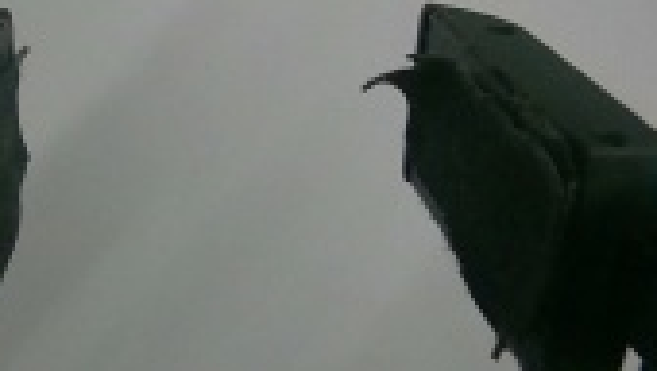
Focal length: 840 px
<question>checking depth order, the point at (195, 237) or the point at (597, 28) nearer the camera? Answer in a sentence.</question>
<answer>The nearer one is the point at (195, 237).</answer>
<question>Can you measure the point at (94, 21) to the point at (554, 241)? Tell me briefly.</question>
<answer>About 5.0 inches.</answer>
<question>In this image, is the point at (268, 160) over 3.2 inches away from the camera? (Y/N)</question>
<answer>Y</answer>
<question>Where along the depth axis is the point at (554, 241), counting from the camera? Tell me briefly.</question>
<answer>Roughly 3.3 inches.</answer>
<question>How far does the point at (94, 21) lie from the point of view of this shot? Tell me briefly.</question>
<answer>Around 7.1 inches.</answer>
